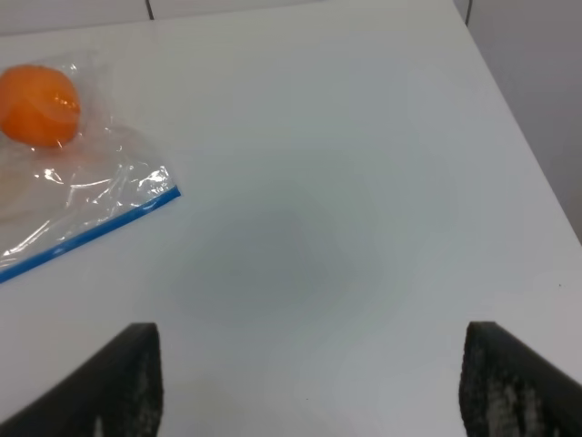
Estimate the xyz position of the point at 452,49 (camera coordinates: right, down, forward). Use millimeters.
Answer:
(176, -188, 618)

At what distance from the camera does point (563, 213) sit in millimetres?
474

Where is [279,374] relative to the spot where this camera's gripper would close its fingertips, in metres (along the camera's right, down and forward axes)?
(-0.012, 0.079, 0.271)

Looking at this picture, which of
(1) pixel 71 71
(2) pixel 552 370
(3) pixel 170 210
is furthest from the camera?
(1) pixel 71 71

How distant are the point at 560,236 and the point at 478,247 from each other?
69 millimetres

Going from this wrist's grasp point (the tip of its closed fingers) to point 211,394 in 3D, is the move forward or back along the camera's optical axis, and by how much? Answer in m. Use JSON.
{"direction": "forward", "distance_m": 0.263}

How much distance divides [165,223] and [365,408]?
225 mm

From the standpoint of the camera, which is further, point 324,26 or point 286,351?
point 324,26

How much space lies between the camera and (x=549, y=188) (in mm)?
493

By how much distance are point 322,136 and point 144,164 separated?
171 mm

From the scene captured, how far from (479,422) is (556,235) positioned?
395mm

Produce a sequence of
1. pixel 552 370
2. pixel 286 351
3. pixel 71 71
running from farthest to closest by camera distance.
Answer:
pixel 71 71 → pixel 286 351 → pixel 552 370

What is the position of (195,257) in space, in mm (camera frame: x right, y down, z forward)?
(-80, 31, 454)

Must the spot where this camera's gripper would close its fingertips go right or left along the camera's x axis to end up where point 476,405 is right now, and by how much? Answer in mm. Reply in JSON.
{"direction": "right", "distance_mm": 34}

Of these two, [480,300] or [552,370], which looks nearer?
[552,370]

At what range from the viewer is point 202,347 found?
40.5 centimetres

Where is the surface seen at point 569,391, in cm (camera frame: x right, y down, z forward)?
(4.3, 2.7, 8.8)

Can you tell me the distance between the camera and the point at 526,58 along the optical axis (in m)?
0.756

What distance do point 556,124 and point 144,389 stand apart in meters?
0.874

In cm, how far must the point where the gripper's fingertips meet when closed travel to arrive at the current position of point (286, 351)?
28.9

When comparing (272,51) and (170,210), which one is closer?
(170,210)

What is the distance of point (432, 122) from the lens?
1.794 feet

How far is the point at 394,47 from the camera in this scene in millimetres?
622

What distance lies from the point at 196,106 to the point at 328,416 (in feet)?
1.114

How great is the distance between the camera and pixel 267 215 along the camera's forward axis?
1.571ft

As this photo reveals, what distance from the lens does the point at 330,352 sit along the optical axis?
0.400 m

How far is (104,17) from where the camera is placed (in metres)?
0.658
